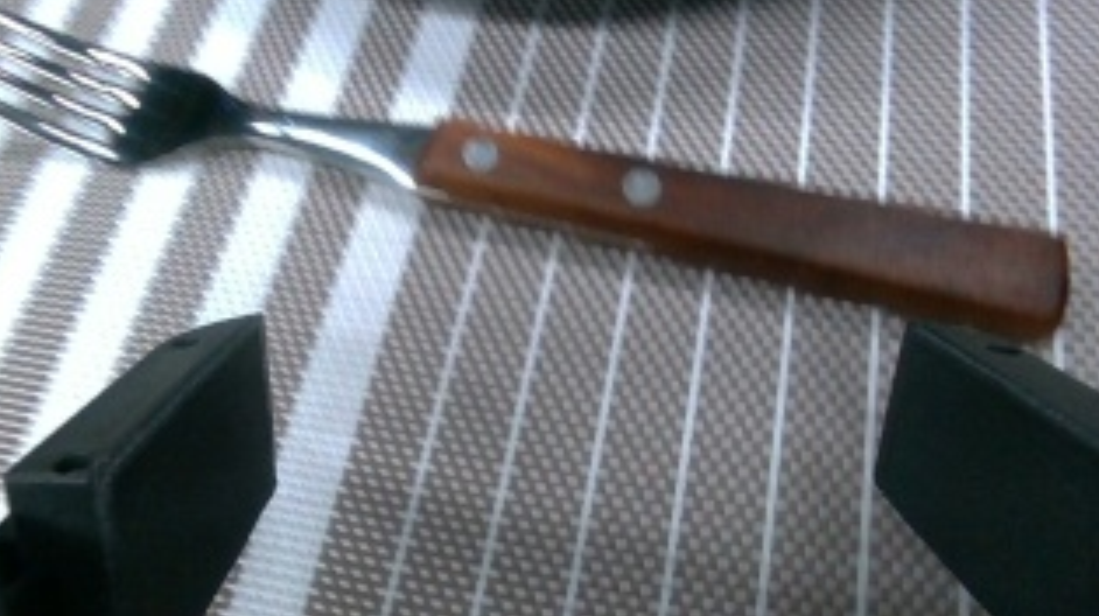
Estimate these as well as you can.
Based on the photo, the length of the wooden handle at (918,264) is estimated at 10.2 centimetres.
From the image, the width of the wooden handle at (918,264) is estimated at 1.5 centimetres.
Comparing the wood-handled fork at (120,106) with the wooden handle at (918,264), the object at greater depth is the wood-handled fork.
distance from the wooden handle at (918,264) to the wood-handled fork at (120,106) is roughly 14.8 centimetres
